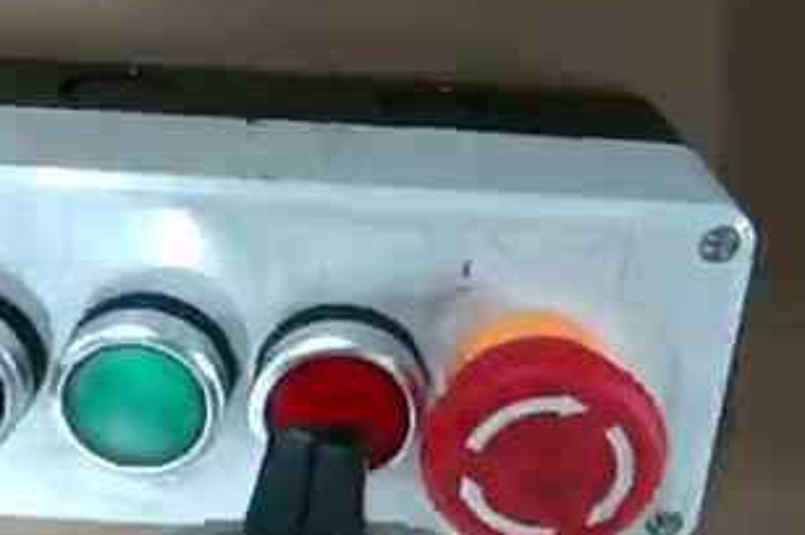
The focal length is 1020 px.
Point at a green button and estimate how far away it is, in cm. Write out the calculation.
Position in the image: (137, 407)
Opposite edges: (64, 407), (205, 407)
Apparent size = 205 − 64 = 141 px
Real size ≈ 2.3 cm
Depth = focal length × real size / apparent size = 1020 × 2.3 / 141 = 16.6 cm
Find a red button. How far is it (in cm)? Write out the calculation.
Position in the image: (544, 449)
Opposite edges: (460, 531), (622, 370)
Apparent size = √((622 − 460)² + (531 − 370)²) = 228 px
Real size ≈ 3.7 cm
Depth = focal length × real size / apparent size = 1020 × 3.7 / 228 = 16.6 cm
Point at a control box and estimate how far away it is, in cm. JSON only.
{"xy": [53, 284], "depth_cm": 17.1}
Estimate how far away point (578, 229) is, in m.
0.169
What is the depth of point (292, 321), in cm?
17.0
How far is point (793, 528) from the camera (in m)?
0.271
